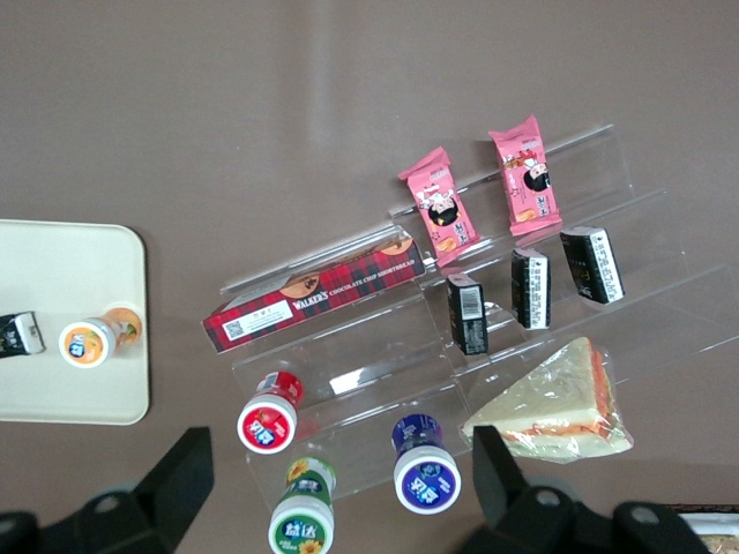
> distance from camera to the sandwich? (Unit: millimetres)
That's 365 millimetres.
> distance from camera to the red tartan biscuit box? (Unit: millimetres)
That's 466 millimetres.
> distance from camera to the blue-lidded cup? (Unit: millimetres)
That's 368 millimetres.
> Planning a pinch grasp on the blue-lidded cup: how wide is it? (Unit: millimetres)
My estimate is 49 millimetres.
> How wide is the red tartan biscuit box where the fingers would close on it? (Unit: millimetres)
Probably around 42 millimetres.
